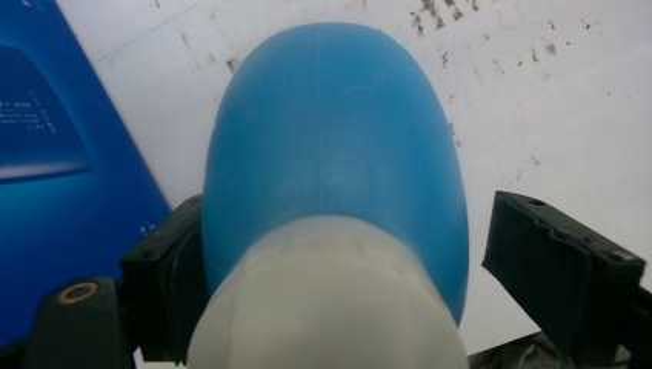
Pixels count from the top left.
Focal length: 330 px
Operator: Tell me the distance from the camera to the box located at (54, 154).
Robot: 16.1 cm.
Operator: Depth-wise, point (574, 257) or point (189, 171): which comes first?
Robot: Point (574, 257).
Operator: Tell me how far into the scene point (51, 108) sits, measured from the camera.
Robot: 16.9 cm.
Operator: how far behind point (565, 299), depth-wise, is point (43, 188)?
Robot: 7.7 cm.
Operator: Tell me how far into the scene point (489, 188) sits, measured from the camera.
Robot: 21.9 cm.
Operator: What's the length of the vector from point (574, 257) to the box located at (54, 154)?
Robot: 20.9 cm.
